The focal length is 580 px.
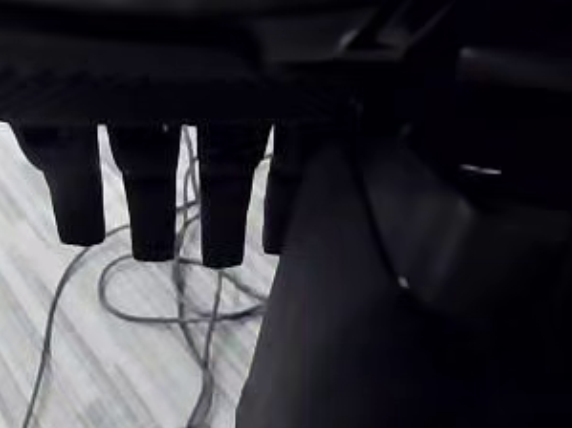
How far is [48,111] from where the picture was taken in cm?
6.6

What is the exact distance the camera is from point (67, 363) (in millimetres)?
691

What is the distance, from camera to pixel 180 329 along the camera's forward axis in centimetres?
68.3

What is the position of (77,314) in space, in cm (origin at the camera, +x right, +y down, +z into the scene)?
(-27.7, 13.2, 73.5)

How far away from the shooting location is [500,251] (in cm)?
4.6

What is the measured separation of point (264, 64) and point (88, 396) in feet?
2.250

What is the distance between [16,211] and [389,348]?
93.5 centimetres

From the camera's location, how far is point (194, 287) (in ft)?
2.353

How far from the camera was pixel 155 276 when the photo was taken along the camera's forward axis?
742mm

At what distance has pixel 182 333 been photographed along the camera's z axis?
679mm

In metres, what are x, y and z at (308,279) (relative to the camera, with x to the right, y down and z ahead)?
(0.002, 0.007, 0.064)

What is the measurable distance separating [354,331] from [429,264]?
0.011 metres

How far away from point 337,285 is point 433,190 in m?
0.015

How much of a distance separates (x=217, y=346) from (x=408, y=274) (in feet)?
2.070

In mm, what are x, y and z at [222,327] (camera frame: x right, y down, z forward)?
(-76, 135, 672)

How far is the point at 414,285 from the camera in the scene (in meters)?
0.051

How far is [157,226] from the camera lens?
145 millimetres
